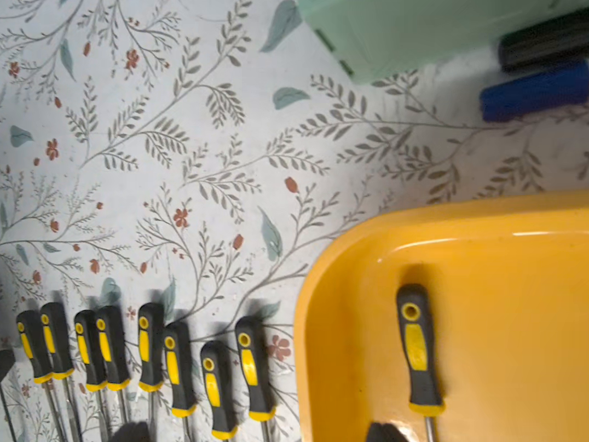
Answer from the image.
- Which is nearest the camera out of point (497,422) and point (97,44)?
- When point (497,422) and point (97,44) are compared by distance to the camera, the closer is point (497,422).
- Which is nearest the camera out of point (93,205) and point (585,37)?
- When point (93,205) and point (585,37) are compared by distance to the camera, the closer is point (585,37).
- Which is nearest the camera out of point (539,394) and point (105,403)?
- When point (539,394) and point (105,403) are compared by distance to the camera, the closer is point (539,394).
- How far is it from point (404,38) over to point (497,422)?
- From point (404,38) to point (497,422) it is 17.8 centimeters.
- Please verify whether the lens is less than 27 centimeters from point (404,38). Reply YES or NO.
- YES
